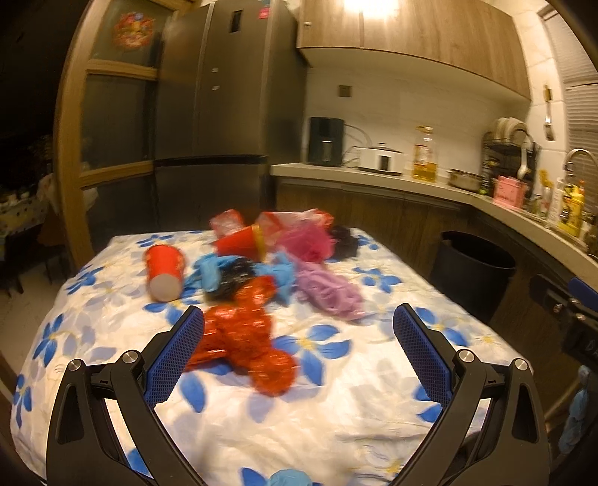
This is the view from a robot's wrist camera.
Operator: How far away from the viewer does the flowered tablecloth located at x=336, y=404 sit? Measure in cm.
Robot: 18.7 centimetres
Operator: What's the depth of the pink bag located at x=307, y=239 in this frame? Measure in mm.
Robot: 402 millimetres
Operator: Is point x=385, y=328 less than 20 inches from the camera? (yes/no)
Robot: yes
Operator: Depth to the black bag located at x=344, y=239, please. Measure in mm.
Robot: 468 millimetres
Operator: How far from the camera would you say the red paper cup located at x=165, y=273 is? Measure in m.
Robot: 0.281 metres
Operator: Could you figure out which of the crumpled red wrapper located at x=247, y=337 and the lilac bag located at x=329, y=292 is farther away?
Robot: the lilac bag
